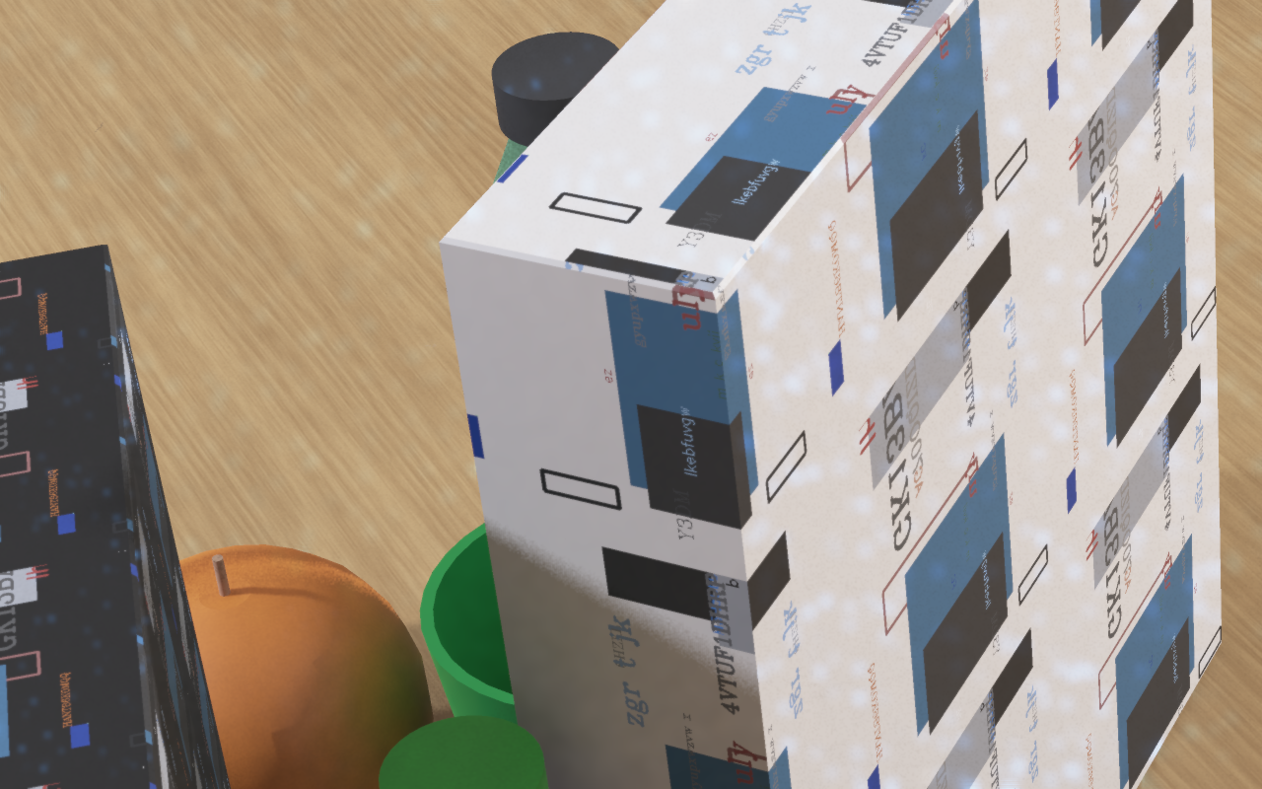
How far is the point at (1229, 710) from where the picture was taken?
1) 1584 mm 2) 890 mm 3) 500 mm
2)
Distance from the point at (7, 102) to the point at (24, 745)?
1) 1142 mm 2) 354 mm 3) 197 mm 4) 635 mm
4)
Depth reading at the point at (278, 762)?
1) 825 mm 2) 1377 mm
1)
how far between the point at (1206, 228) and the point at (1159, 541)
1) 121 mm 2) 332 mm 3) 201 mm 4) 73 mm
4)
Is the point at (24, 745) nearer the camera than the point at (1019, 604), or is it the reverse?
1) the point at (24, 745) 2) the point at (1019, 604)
1)
